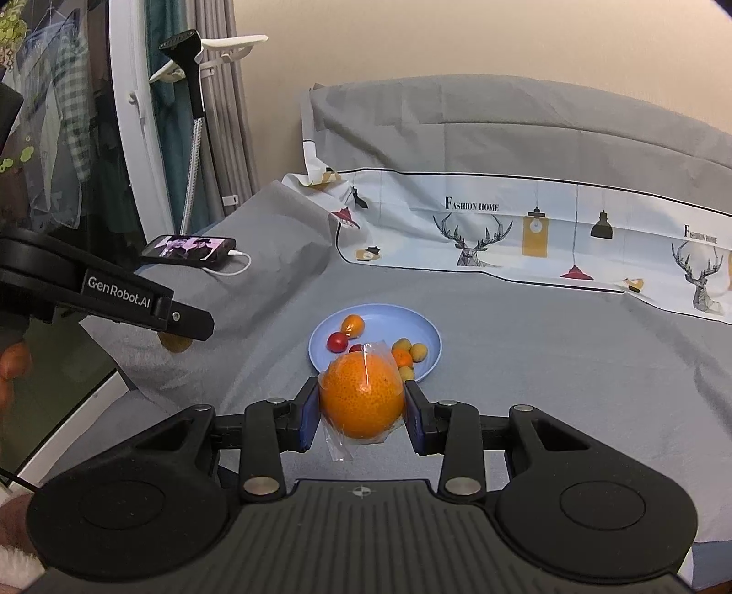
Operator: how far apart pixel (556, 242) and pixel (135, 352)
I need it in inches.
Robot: 32.0 inches
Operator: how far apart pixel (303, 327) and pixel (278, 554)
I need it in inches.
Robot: 21.0 inches
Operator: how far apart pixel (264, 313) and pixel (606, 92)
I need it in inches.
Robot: 34.1 inches
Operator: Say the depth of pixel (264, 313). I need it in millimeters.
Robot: 542 millimeters
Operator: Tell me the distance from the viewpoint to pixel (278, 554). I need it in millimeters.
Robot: 40 millimeters
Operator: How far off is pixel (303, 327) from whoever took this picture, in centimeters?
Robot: 56.6 centimeters
